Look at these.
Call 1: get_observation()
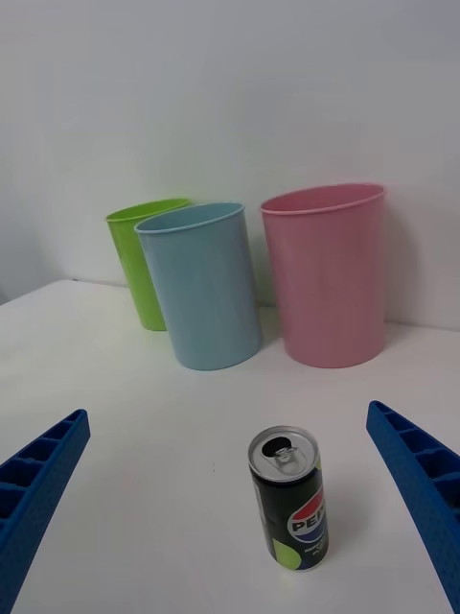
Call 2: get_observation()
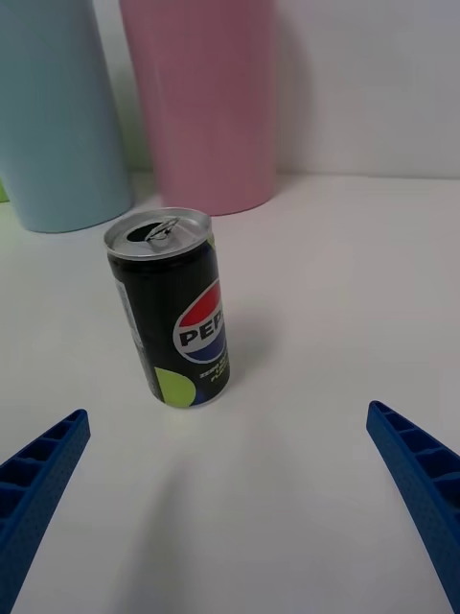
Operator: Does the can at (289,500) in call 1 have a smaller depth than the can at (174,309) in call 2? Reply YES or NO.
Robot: NO
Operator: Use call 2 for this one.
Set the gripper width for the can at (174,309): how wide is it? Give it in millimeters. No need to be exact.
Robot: 49 mm
